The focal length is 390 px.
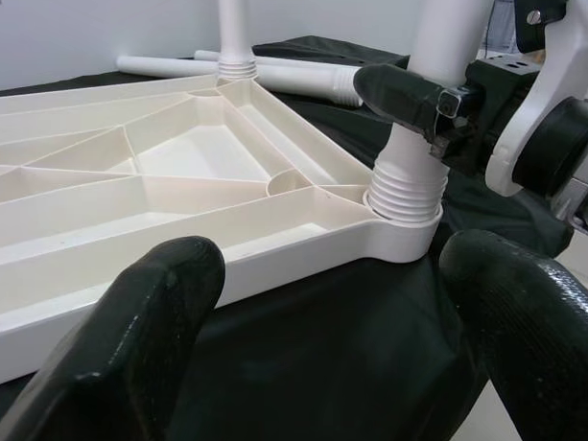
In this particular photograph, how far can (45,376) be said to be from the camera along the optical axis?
57mm

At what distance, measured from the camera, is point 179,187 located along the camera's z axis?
265mm

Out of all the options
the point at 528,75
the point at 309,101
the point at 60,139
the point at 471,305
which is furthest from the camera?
the point at 309,101

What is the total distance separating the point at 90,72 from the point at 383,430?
1.749 feet

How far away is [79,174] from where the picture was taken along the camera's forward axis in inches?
10.50

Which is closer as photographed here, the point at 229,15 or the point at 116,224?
the point at 116,224

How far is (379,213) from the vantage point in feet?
0.805

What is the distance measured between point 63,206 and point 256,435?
0.583 feet

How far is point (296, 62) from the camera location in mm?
467

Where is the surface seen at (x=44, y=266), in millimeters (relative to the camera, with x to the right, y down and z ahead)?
(-122, 23, 194)

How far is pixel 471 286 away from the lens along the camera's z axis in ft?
0.275

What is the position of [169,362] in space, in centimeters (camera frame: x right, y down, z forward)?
(-2.2, 2.5, 6.9)

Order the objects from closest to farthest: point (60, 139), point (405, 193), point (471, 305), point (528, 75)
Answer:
point (471, 305)
point (528, 75)
point (405, 193)
point (60, 139)

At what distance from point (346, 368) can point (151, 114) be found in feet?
0.906

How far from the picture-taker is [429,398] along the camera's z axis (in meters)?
0.190

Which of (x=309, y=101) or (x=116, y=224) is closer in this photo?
(x=116, y=224)

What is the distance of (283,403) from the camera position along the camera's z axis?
7.13 inches

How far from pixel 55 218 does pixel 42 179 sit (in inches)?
1.61

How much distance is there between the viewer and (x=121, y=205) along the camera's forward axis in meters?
0.260

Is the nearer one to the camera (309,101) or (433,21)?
(433,21)

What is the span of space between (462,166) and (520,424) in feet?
0.473

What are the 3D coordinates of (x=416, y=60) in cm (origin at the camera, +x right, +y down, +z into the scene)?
(6.3, -8.1, 19.9)

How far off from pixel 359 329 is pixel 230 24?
1.044ft
